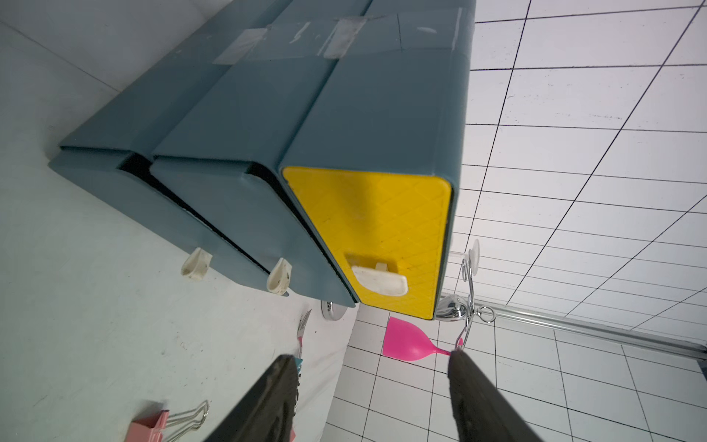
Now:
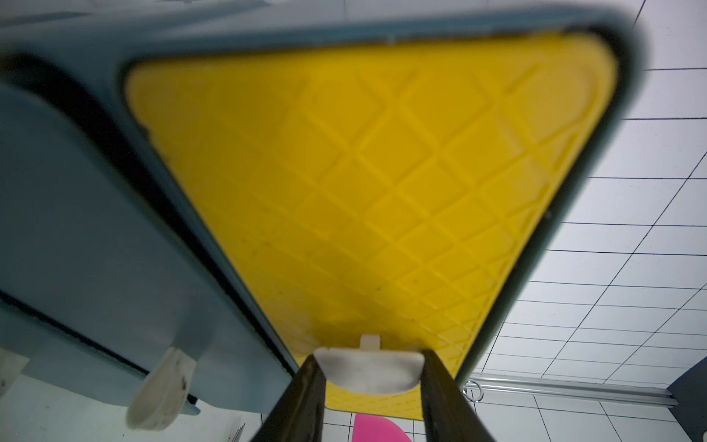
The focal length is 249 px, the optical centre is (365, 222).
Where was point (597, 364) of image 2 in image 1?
[626, 312]
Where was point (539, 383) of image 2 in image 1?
[562, 321]
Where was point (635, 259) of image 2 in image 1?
[687, 218]
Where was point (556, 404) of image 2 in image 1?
[575, 340]
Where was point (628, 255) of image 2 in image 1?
[680, 214]
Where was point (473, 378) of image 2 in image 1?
[494, 306]
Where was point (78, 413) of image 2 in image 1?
[229, 283]
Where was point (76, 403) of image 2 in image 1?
[228, 278]
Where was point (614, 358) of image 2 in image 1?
[646, 310]
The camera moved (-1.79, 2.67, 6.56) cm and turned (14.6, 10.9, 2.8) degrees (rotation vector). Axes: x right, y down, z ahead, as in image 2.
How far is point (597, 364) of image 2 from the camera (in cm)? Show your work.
In image 1: (626, 312)
Lens distortion: small, but non-square pixels can throw off triangulation
Estimated depth: about 62.8 cm
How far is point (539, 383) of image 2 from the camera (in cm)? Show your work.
In image 1: (562, 321)
Lens distortion: small, but non-square pixels can throw off triangulation
Estimated depth: about 69.0 cm
